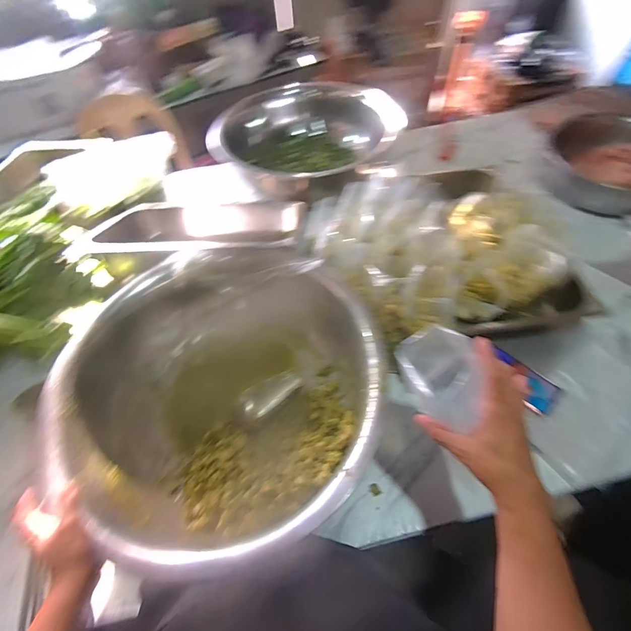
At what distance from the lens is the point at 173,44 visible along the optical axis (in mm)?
1689

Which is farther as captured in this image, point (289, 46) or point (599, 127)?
point (289, 46)

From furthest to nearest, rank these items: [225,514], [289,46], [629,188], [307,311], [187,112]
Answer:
[289,46] → [187,112] → [629,188] → [307,311] → [225,514]

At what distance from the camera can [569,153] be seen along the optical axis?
3.445ft

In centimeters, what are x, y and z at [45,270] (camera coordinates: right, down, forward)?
(-67.8, -11.2, 84.0)

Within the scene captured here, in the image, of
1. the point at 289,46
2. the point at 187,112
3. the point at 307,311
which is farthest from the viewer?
the point at 289,46

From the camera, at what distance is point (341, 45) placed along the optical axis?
1798mm

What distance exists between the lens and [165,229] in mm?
1102

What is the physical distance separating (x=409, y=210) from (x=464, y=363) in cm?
45.8

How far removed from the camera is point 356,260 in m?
0.670

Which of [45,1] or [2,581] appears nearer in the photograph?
[2,581]

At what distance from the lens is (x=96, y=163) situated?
110.6 centimetres

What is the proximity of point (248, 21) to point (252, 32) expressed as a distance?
0.046 metres

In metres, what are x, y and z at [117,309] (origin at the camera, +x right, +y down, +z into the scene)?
(-0.379, -0.011, 0.641)

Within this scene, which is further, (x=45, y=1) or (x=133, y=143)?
(x=45, y=1)

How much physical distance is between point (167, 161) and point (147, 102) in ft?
2.438

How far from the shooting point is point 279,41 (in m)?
1.846

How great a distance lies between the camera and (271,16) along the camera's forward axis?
7.105 ft

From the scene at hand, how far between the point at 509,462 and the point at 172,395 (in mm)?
642

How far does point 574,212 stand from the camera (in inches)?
38.53

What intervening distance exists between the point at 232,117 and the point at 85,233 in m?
0.582

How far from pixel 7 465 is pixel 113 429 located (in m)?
0.267

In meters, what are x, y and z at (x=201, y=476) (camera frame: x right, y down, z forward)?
(-0.199, 0.282, 0.586)
